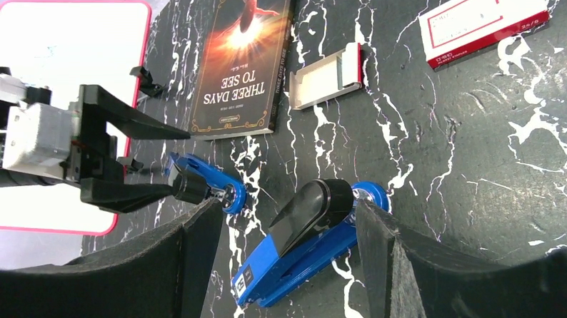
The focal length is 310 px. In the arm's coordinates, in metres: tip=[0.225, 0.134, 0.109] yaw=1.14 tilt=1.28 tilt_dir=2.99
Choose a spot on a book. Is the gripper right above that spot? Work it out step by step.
Book: at (241, 78)
Where the gripper would land: (386, 223)
Gap right in the image: about -0.166 m
Gap up in the image: about 0.187 m
Image right, in the arm's axes = (cos(yaw), sin(yaw)) = (cos(1.14), sin(1.14)) = (0.418, 0.909)
Image up, in the arm's axes = (-sin(yaw), cos(yaw)) = (-0.909, 0.418)
Move = gap right * image right + gap up * image up = -0.166 * (0.418, 0.909) + 0.187 * (-0.909, 0.418) = (-0.239, -0.073) m
Target = tip + move = (0.225, 0.134) + (-0.239, -0.073) = (-0.014, 0.061) m
Length of the move = sqrt((-0.239)^2 + (-0.073)^2) = 0.250 m
Lined up (within 0.02 m)? 0.250 >= 0.02, so no
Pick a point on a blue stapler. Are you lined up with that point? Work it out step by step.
Blue stapler: at (310, 237)
Where the gripper would land: (386, 223)
Gap right in the image: about -0.030 m
Gap up in the image: about -0.011 m
Image right, in the arm's axes = (cos(yaw), sin(yaw)) = (cos(1.14), sin(1.14)) = (0.418, 0.909)
Image up, in the arm's axes = (-sin(yaw), cos(yaw)) = (-0.909, 0.418)
Move = gap right * image right + gap up * image up = -0.030 * (0.418, 0.909) + (-0.011) * (-0.909, 0.418) = (-0.003, -0.032) m
Target = tip + move = (0.225, 0.134) + (-0.003, -0.032) = (0.222, 0.102) m
Length of the move = sqrt((-0.003)^2 + (-0.032)^2) = 0.032 m
Lined up (within 0.02 m)? 0.032 >= 0.02, so no
